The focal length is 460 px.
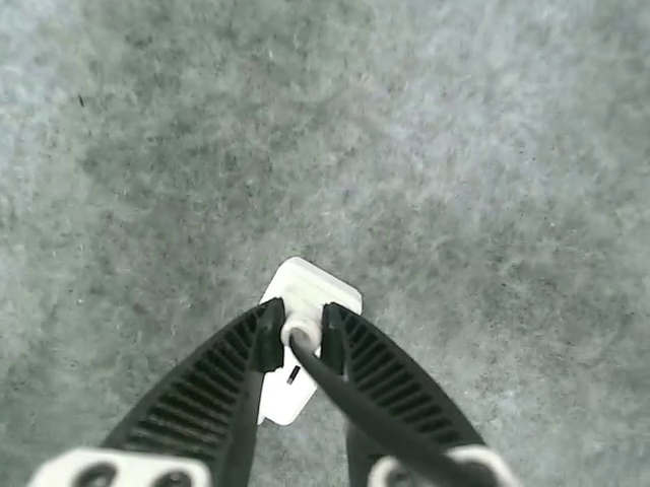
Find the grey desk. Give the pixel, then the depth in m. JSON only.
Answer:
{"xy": [488, 153], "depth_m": 0.150}

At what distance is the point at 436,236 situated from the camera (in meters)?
0.155

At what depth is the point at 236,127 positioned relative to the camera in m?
0.151

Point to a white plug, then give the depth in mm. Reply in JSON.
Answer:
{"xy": [306, 289], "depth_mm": 147}

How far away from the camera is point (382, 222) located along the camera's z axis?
15.5 centimetres

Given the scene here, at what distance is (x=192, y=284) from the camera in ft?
0.527

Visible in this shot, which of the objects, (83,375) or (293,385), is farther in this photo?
(83,375)

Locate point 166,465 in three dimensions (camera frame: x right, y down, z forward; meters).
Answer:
(-0.027, 0.035, 0.073)

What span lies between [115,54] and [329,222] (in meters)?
0.088

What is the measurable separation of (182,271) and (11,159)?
0.068 meters

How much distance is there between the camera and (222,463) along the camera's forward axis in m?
0.077

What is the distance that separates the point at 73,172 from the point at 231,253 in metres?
0.059

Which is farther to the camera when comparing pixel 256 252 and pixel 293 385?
pixel 256 252

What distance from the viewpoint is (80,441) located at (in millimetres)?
172

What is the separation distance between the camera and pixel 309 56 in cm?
14.7

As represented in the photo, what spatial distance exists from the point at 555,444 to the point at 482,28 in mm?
145

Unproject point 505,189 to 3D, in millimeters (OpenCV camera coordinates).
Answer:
(56, -18, 151)

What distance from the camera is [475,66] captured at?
14.6 centimetres
